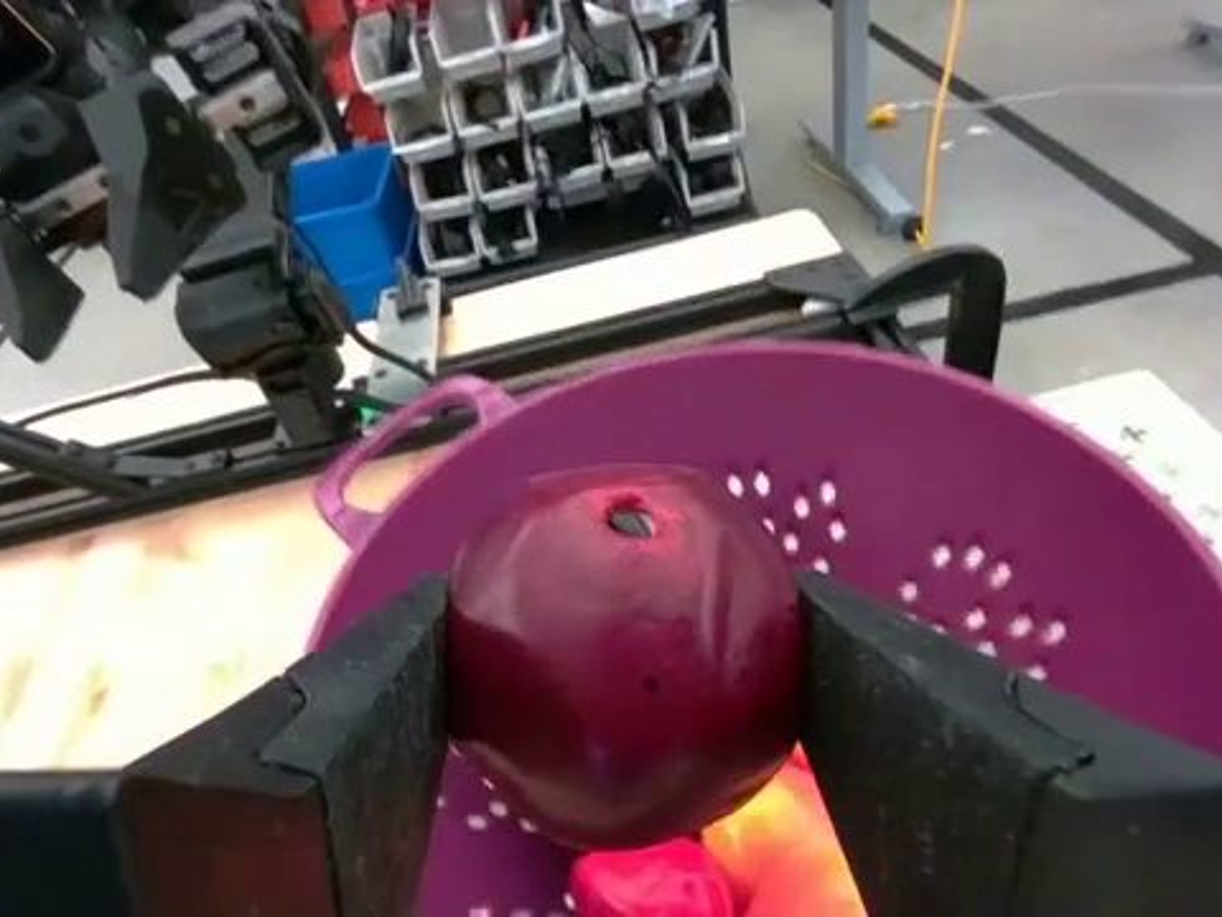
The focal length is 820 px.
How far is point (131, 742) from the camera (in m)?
0.44
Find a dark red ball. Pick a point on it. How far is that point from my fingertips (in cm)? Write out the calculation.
Where the fingertips would meet: at (613, 598), depth: about 10.9 cm
Dark red ball: at (625, 645), depth: about 8.8 cm
Forward = object depth - fingertip depth = 8.8 - 10.9 = -2.1 cm
Right of the fingertips: about -0.1 cm
Down from the fingertips: about 0.2 cm
Distance = sqrt(forward^2 + right^2 + down^2) = sqrt((-2.1)^2 + (-0.1)^2 + 0.2^2) = 2.1 cm
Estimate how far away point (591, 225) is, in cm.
224.8
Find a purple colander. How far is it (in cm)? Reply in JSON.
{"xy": [1039, 551], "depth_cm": 14.8}
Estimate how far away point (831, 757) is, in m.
0.09
